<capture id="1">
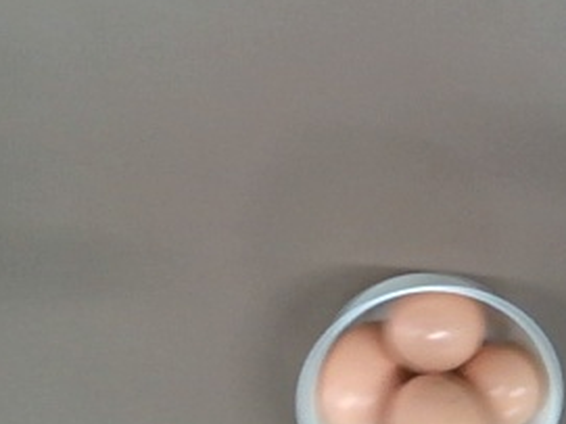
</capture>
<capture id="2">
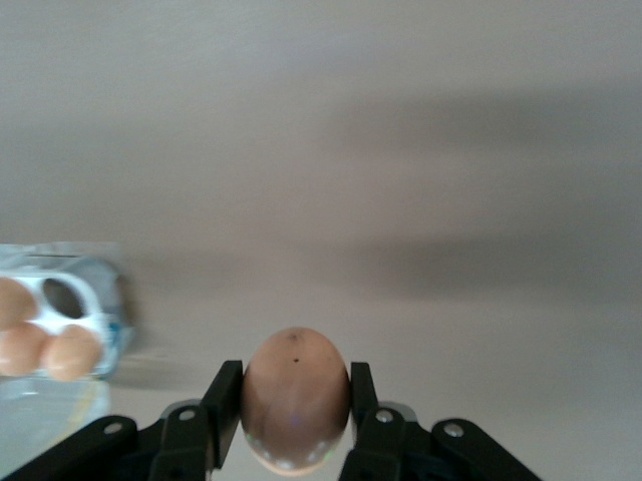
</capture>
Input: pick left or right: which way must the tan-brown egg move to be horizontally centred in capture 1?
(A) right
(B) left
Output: (B) left
